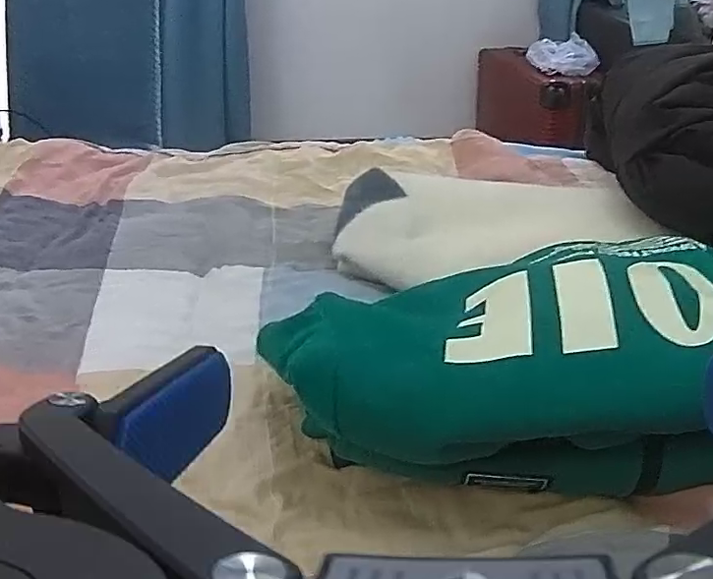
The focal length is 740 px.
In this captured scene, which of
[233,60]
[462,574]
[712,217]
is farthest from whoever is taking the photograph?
[233,60]

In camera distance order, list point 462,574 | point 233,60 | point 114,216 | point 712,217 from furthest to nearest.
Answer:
point 233,60 > point 114,216 > point 712,217 > point 462,574

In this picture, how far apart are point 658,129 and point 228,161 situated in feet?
2.214

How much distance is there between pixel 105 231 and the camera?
875mm

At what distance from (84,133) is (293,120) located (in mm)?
1156

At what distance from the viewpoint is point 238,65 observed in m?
2.349

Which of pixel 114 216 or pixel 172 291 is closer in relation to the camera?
pixel 172 291

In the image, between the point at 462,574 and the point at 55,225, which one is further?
the point at 55,225

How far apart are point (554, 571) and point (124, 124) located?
64.23 inches

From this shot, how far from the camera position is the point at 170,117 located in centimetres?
227.8

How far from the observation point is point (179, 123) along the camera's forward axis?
230.2cm

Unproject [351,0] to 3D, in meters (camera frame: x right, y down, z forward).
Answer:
(-0.035, -0.993, 2.422)

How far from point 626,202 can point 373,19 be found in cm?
213.4

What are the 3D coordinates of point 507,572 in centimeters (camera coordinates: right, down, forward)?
(1.3, 2.6, 6.3)

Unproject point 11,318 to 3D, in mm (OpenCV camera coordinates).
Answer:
(-364, 41, 718)

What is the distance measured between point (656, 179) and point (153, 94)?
1.303 metres

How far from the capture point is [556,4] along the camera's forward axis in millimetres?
2424

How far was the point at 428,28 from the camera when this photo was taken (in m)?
2.508

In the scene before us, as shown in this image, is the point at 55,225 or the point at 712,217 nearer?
the point at 712,217

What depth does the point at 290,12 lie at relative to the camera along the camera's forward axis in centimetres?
241.9

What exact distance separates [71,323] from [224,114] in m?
1.790

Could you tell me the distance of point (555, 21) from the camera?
2.457m

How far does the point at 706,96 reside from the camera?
1.685ft
